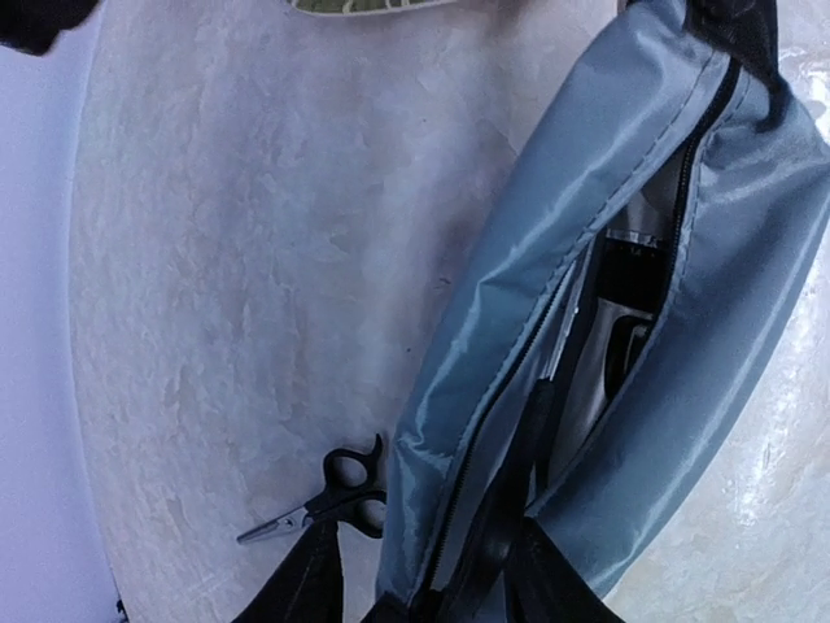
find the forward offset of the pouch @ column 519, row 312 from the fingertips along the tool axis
3.3 cm
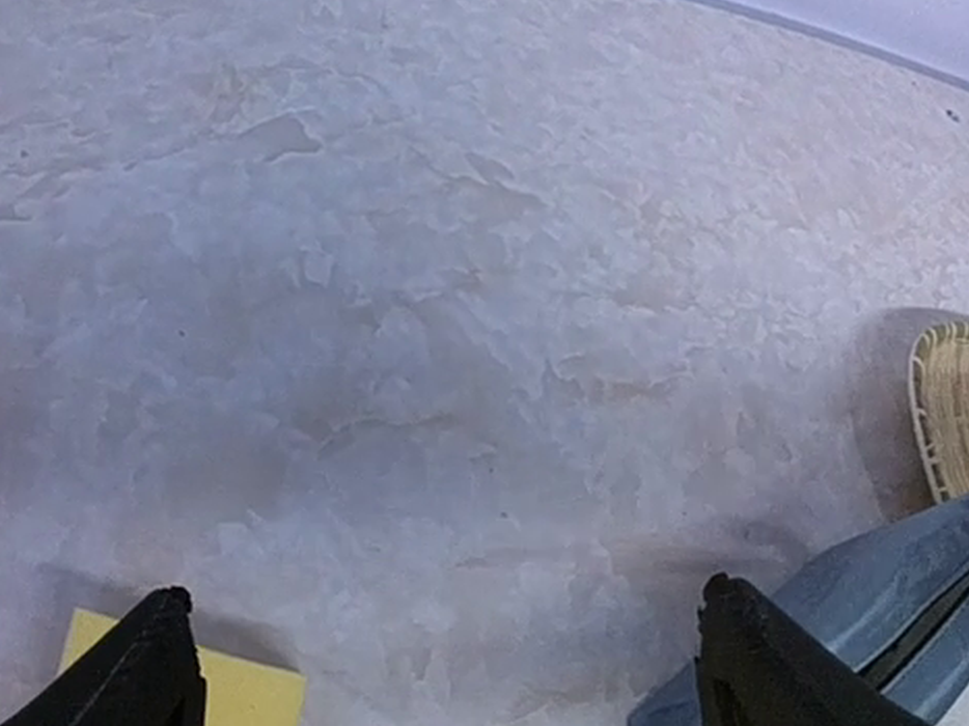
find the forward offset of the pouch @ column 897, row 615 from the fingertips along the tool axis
7.5 cm
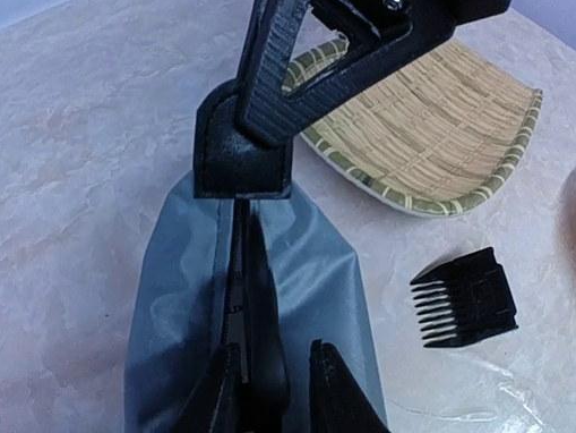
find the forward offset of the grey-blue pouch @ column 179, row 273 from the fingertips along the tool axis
2.5 cm
